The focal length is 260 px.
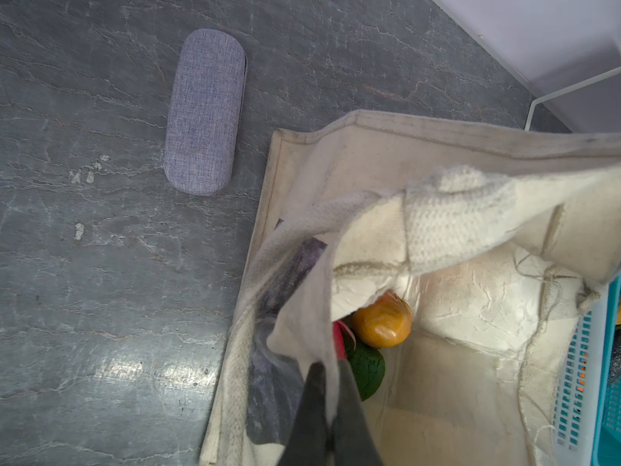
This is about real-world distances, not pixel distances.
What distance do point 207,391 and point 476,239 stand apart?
12.22 inches

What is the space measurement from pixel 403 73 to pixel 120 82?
14.28 inches

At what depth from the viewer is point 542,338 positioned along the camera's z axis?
23.9 cm

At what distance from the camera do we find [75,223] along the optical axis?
254 millimetres

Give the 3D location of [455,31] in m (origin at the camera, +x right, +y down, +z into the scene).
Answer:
(0.248, -0.322, 0.431)

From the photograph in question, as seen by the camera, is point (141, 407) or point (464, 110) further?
point (464, 110)

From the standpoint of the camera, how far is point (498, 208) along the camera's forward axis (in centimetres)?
7.9

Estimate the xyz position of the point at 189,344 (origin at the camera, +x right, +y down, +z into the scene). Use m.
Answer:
(-0.127, 0.111, 0.286)

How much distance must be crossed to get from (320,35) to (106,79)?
0.248 metres

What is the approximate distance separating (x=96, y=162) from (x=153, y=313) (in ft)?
0.480

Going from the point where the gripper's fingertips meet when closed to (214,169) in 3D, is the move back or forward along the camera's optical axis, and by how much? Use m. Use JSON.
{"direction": "forward", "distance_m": 0.166}

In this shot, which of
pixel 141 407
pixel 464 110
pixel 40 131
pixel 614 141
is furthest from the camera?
pixel 464 110

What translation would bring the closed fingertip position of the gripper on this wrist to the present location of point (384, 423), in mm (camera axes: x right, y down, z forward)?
(78, 147, 193)

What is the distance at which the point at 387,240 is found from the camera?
0.281ft

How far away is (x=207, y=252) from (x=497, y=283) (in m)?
0.302

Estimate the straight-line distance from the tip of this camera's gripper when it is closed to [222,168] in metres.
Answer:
0.222

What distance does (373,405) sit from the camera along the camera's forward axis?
0.292m

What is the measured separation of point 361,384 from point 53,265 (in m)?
0.305

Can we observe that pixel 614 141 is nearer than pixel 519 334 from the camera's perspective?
Yes

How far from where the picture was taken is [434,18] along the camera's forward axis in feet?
1.360

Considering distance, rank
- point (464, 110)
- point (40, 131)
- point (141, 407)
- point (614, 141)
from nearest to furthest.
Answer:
point (614, 141) < point (40, 131) < point (141, 407) < point (464, 110)

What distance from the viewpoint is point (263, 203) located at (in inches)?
12.29

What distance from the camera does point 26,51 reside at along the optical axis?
9.56 inches

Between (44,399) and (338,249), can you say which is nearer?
(338,249)

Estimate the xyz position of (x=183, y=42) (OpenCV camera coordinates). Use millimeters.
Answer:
(-135, -191, 286)

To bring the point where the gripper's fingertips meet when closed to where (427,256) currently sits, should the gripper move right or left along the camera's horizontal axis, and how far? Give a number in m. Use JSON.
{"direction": "right", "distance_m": 0.035}

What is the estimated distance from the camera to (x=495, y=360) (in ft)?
0.892
